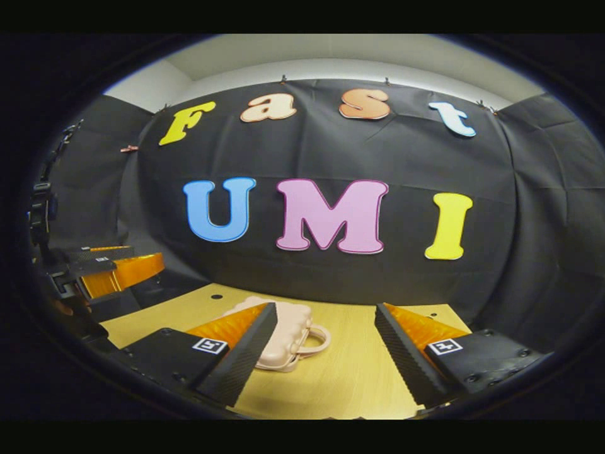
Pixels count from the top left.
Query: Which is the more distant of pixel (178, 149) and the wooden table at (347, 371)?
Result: pixel (178, 149)
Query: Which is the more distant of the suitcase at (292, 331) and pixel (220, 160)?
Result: pixel (220, 160)
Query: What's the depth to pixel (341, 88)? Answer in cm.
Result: 60.0 centimeters
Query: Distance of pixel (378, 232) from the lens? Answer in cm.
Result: 61.6 centimeters
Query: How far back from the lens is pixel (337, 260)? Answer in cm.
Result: 65.8 centimeters
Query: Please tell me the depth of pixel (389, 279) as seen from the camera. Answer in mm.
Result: 638 millimeters
